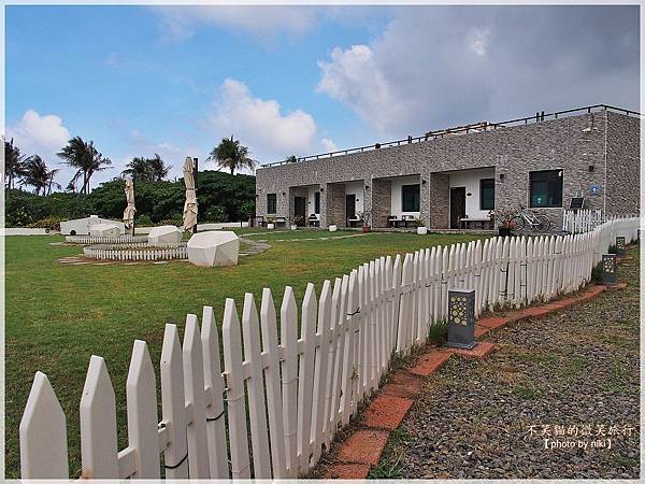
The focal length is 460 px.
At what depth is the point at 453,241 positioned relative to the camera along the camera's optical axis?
659 inches

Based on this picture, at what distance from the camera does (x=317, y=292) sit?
23.1ft

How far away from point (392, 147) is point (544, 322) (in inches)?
871

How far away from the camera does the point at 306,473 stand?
7.57ft

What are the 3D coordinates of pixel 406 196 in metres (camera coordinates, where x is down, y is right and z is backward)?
(-2.76, 5.10, -28.05)

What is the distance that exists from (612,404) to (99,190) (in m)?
44.1

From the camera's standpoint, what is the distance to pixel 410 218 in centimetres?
2709

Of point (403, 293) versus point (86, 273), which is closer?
point (403, 293)

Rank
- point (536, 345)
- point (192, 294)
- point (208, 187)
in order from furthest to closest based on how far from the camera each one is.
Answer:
point (208, 187)
point (192, 294)
point (536, 345)

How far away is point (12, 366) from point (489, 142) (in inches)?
853

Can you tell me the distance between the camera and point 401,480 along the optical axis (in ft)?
7.38

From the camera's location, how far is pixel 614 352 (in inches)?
164

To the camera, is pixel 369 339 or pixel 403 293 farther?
pixel 403 293

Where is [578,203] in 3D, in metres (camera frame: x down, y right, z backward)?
(-1.51, 10.12, -18.31)

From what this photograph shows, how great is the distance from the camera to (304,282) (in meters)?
7.80

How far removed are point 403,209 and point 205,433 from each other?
27.2 m

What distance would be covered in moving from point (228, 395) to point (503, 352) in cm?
321

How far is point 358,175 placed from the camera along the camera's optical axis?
2880 cm

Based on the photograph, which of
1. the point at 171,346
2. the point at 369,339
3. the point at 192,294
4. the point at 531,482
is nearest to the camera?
the point at 171,346

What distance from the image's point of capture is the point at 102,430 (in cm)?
119

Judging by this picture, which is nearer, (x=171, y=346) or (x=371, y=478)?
(x=171, y=346)

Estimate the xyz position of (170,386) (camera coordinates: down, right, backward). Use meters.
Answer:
(0.45, -0.48, -1.46)

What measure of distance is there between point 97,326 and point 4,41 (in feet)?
8.95
